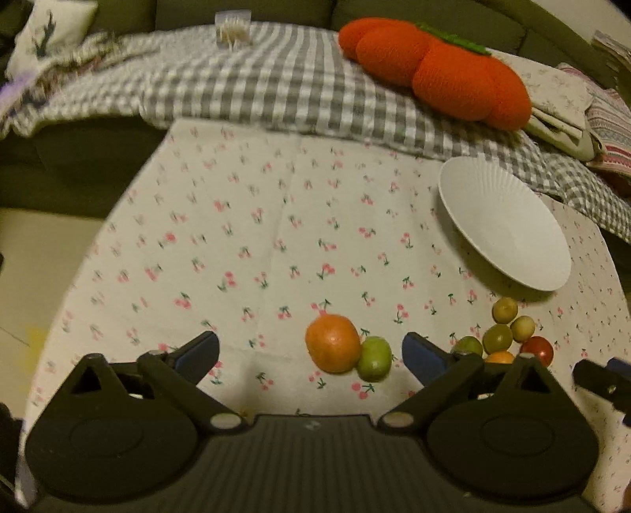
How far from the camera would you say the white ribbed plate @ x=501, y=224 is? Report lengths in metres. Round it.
I'd say 0.33 meters.
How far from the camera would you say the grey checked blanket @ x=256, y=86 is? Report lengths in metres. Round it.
I'd say 0.35 meters.
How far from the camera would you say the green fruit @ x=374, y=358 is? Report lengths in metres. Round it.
I'd say 0.20 meters.
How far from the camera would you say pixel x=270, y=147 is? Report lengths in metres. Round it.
I'd say 0.36 meters.
